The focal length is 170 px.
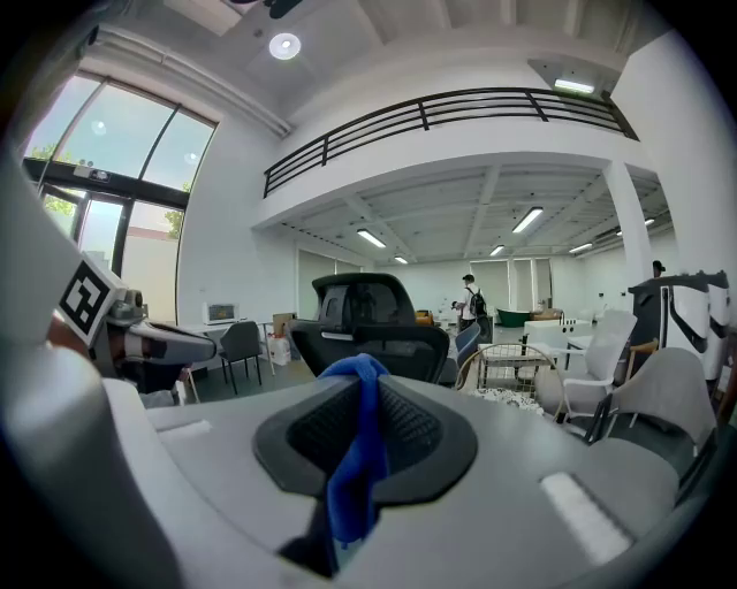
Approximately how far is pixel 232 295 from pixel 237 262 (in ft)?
1.799

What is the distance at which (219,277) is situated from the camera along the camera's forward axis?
222.4cm

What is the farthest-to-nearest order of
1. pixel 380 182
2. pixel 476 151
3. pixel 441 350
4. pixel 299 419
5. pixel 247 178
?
pixel 247 178 → pixel 380 182 → pixel 476 151 → pixel 441 350 → pixel 299 419

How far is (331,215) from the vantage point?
3068 millimetres

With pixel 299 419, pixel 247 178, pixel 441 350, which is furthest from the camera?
pixel 247 178

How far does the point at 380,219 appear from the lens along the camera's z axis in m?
3.094

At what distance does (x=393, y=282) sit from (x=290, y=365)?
2.821m

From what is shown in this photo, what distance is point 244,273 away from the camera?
261.1 cm

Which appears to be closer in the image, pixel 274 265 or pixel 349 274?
pixel 349 274

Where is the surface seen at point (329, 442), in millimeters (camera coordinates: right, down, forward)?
(-21, 76, 70)

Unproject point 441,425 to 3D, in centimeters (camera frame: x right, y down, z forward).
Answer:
(2.7, 5.2, 5.5)

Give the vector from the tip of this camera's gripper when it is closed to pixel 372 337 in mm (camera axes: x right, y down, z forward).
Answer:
(11, 58, 302)

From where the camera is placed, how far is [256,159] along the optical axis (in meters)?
2.520

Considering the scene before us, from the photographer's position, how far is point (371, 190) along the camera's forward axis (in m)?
2.333

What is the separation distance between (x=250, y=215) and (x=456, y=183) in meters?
3.412

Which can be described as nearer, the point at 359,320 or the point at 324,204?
the point at 359,320

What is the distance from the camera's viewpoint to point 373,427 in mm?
93

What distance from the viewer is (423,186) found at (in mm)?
2212

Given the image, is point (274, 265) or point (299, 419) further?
point (274, 265)

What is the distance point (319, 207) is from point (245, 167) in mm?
1687

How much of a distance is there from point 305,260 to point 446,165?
133.55 inches

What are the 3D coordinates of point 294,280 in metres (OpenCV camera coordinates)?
(-1.647, -0.244, 3.557)

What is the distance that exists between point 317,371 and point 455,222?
373.6 centimetres

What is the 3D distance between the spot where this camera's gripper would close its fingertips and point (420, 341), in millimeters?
315

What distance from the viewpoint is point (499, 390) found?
0.758 m

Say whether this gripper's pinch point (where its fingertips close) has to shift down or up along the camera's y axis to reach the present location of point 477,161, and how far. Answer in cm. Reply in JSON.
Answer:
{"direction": "up", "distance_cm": 134.9}

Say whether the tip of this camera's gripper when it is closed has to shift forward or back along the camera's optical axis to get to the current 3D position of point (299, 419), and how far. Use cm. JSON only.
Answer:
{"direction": "back", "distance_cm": 5.2}
